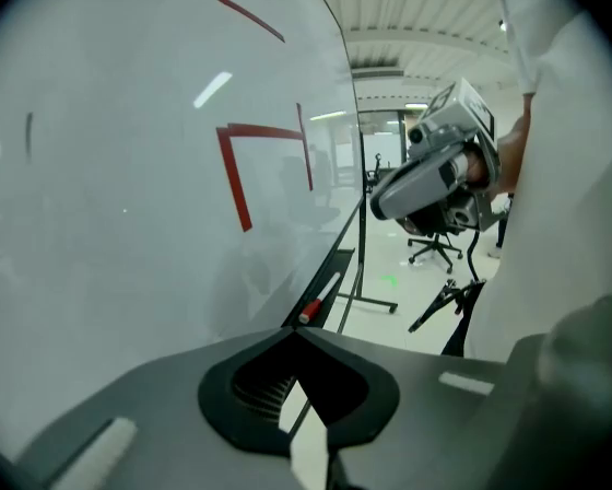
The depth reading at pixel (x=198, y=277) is 92 mm.
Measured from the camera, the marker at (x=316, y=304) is 228 mm away.
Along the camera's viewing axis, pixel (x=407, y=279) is 1435 mm out.
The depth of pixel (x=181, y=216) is 80 mm.
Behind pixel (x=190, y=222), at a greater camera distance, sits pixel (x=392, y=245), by 1897 mm.
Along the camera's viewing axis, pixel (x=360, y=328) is 1064 mm out.
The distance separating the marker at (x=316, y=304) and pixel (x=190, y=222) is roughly 194 mm.
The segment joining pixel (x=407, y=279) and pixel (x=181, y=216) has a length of 1741 mm.
